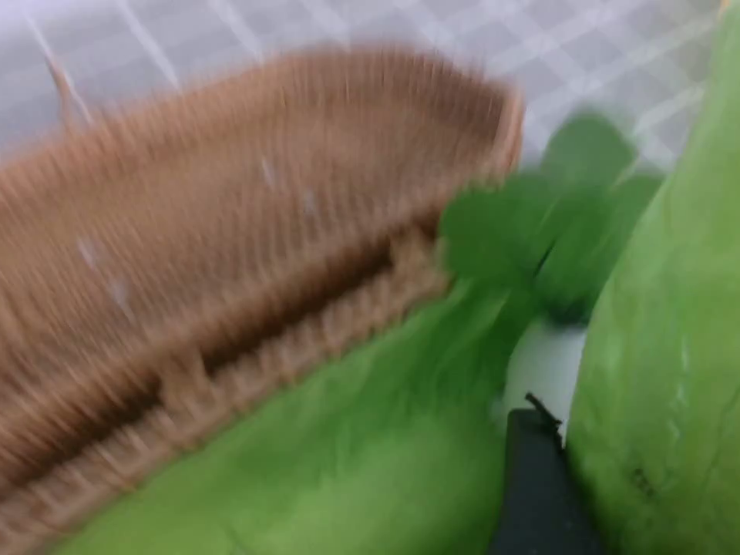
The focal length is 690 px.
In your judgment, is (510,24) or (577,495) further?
(510,24)

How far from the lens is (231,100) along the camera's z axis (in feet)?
1.100

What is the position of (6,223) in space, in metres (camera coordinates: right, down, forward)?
(-0.145, -0.021, 0.292)

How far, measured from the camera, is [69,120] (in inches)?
15.51

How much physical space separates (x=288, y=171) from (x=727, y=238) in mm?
261

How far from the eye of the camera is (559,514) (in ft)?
0.260

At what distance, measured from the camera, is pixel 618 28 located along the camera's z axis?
1.493ft

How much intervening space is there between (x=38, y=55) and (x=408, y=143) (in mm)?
239

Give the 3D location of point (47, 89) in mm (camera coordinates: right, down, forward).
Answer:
(-180, -106, 408)

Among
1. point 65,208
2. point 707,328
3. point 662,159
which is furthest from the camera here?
point 662,159

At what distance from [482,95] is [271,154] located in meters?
0.101

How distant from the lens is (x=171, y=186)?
315 millimetres

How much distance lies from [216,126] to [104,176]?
0.176 ft

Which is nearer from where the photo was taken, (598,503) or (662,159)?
(598,503)

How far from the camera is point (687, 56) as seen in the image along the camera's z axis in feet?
1.438

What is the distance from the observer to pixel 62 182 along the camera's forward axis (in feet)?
1.004

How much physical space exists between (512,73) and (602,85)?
55mm

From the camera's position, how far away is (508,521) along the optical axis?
0.081 m

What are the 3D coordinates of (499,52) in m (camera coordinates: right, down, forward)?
(0.082, -0.143, 0.438)

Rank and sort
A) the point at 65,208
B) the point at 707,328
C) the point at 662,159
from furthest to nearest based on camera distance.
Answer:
1. the point at 662,159
2. the point at 65,208
3. the point at 707,328

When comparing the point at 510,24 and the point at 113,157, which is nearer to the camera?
the point at 113,157

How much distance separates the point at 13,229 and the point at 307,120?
0.435 feet

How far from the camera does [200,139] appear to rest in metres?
0.329
